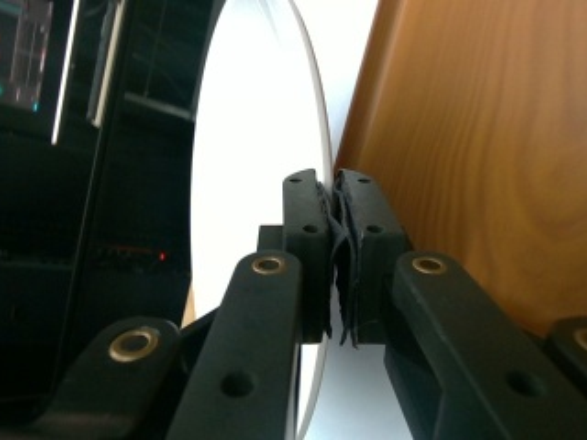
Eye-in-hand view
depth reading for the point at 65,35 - 4.5 feet
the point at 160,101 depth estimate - 5.4 feet
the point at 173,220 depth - 6.0 feet
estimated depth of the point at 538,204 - 0.5 feet
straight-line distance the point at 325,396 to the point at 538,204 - 0.6 feet
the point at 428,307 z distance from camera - 0.2 feet
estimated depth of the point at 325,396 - 0.8 feet
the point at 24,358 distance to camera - 4.5 feet
